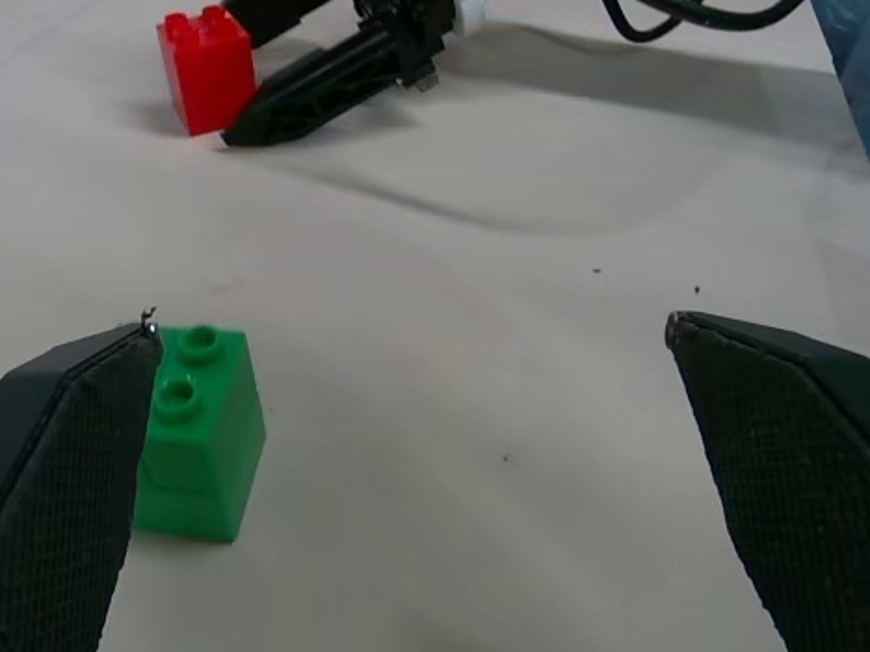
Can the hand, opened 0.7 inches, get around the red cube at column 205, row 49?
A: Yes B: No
B
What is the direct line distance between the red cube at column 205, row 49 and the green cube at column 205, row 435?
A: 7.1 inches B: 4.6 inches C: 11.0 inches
A
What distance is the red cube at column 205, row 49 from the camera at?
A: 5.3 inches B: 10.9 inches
B
